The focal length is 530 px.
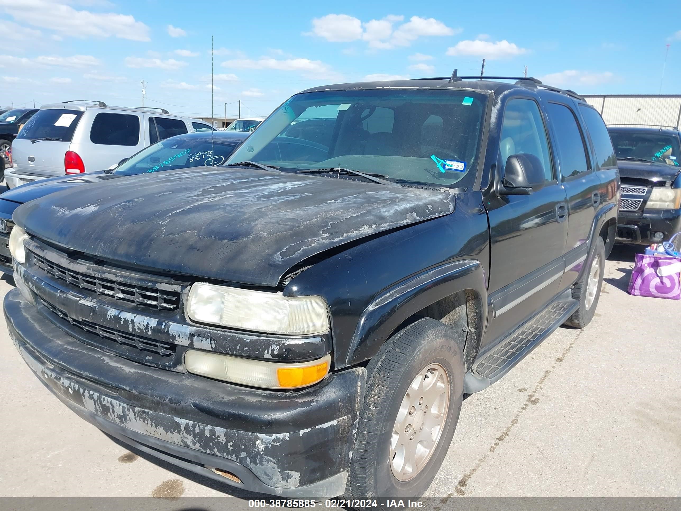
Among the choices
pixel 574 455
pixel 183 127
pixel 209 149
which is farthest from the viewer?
pixel 183 127

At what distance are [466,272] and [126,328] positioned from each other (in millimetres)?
1512

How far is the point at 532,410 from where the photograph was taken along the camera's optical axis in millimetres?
3453

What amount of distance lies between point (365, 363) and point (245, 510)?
100cm

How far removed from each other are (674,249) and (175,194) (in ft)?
22.4

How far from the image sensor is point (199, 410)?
5.92ft

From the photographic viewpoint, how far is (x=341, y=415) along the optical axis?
6.14ft

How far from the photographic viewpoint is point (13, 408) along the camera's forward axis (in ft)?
10.5

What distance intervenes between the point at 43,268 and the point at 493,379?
2363 mm

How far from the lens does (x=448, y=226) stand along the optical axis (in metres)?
2.48

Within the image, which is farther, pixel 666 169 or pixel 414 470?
pixel 666 169

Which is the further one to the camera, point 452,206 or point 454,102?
point 454,102

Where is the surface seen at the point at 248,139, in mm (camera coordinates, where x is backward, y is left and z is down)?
(-3844, 666, -847)

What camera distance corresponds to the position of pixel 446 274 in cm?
235

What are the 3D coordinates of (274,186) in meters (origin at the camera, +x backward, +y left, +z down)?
(-2.71, 0.34, -0.35)

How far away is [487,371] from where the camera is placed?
297 cm

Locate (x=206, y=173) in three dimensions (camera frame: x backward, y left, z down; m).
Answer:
(-3.20, 0.81, -0.50)

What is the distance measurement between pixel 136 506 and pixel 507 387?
2.55 meters

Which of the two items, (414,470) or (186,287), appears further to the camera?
(414,470)

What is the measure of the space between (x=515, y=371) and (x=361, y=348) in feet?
8.43

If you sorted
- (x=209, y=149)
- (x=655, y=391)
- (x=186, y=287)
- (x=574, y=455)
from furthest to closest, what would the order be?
1. (x=209, y=149)
2. (x=655, y=391)
3. (x=574, y=455)
4. (x=186, y=287)

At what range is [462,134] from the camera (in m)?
2.99

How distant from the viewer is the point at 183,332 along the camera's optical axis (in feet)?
6.17
